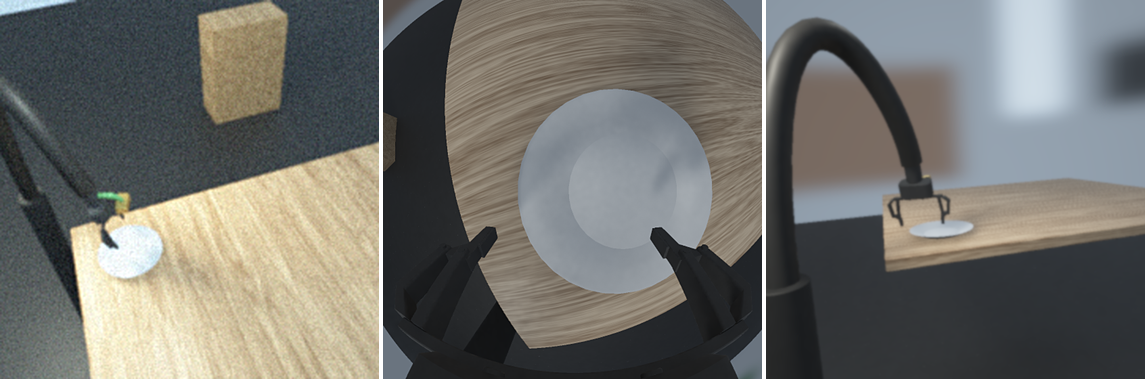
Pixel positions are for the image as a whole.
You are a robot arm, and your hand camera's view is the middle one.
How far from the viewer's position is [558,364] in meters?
0.89

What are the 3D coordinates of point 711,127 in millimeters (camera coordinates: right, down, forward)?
(170, -76, 144)

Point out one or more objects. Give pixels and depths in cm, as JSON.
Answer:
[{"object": "plate", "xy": [613, 189], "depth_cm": 13.8}]

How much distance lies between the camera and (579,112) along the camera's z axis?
0.13 m

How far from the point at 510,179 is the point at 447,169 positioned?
3.667 feet

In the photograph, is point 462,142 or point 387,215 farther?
point 387,215

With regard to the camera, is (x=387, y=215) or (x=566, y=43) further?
(x=387, y=215)

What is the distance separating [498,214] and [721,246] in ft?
0.85

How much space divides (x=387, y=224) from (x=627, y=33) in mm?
2134

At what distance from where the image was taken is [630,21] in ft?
0.48

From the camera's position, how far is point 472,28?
14.4 centimetres

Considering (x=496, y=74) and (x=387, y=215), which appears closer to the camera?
(x=496, y=74)

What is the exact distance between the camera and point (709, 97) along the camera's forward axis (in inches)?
5.71

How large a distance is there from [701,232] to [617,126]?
0.427 ft

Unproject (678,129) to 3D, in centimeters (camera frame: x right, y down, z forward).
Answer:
(10.0, -5.7, 12.9)

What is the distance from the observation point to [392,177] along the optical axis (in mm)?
903

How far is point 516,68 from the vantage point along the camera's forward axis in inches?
5.62

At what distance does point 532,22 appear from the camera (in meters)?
0.14
